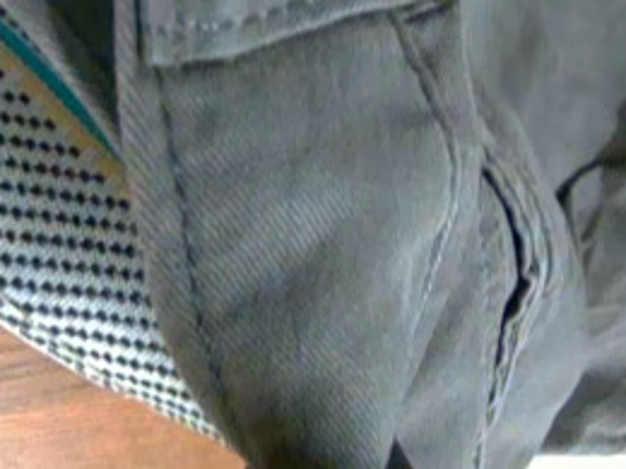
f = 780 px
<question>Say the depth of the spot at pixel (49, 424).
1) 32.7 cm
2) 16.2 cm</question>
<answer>1</answer>
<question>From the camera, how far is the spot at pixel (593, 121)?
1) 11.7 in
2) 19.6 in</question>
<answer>1</answer>
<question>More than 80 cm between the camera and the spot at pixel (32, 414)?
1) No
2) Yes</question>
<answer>1</answer>
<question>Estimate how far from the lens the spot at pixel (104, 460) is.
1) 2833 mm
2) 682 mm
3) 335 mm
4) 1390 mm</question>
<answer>3</answer>
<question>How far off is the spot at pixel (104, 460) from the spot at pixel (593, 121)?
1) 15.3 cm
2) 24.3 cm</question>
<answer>2</answer>
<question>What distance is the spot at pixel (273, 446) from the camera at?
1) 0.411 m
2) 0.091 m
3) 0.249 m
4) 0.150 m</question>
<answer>2</answer>
